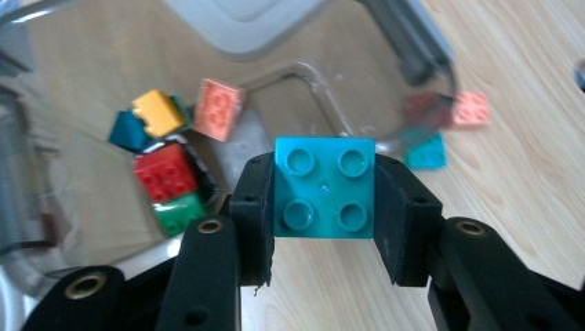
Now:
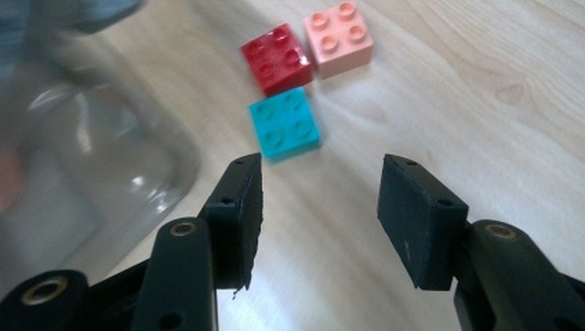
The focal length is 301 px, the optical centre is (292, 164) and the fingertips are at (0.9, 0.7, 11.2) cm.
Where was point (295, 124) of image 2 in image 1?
[435, 153]
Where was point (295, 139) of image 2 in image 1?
[433, 161]
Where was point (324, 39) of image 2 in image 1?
[463, 110]
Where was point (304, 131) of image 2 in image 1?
[438, 158]
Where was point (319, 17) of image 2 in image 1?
[464, 96]
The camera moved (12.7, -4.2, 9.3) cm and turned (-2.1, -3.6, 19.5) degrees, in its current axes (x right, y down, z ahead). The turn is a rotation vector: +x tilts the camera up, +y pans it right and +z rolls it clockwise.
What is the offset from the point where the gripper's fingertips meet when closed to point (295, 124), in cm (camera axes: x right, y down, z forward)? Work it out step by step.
Same point in image 1: (435, 153)
Lens distortion: small
Corrected for the turn = (435, 153) rotated by (2.1, 3.6, -19.5) degrees = (445, 89)
Disparity in x = 445 - 295 = 150 px
Pixels from centre = 445 - 292 = 153 px
Depth = (focal length * move right - pixels from centre * move ahead) / disparity = (301 * 12.7 - 153 * 9.3) / 150 = (3822.7 - 1422.9) / 150 = 2399.8 / 150 = 16.0 cm
Right of the camera = (x - centre x) * depth / focal length = (295 - 292) * 16.0 / 301 = 0.2 cm
Down from the camera = (y - centre y) * depth / focal length = (124 - 164) * 16.0 / 301 = -2.1 cm
From the fingertips = (right, down, depth) - fingertips = (0.2, -2.1, 16.0) - (0.9, 0.7, 11.2) = (-0.7, -2.8, 4.8) cm
If I closed now, would that point be between the fingertips? no
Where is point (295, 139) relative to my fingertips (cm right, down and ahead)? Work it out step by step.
Same point in image 1: (433, 161)
Lens distortion: small
Corrected for the turn = (433, 161) rotated by (2.1, 3.6, -19.5) degrees = (446, 98)
Disparity in x = 446 - 295 = 151 px
Pixels from centre = 446 - 292 = 154 px
Depth = (focal length * move right - pixels from centre * move ahead) / disparity = (301 * 12.7 - 154 * 9.3) / 151 = (3822.7 - 1432.2) / 151 = 2390.5 / 151 = 15.8 cm
Right of the camera = (x - centre x) * depth / focal length = (295 - 292) * 15.8 / 301 = 0.2 cm
Down from the camera = (y - centre y) * depth / focal length = (139 - 164) * 15.8 / 301 = -1.3 cm
From the fingertips = (right, down, depth) - fingertips = (0.2, -1.3, 15.8) - (0.9, 0.7, 11.2) = (-0.7, -2.0, 4.6) cm
If I closed now, would that point be between the fingertips? no
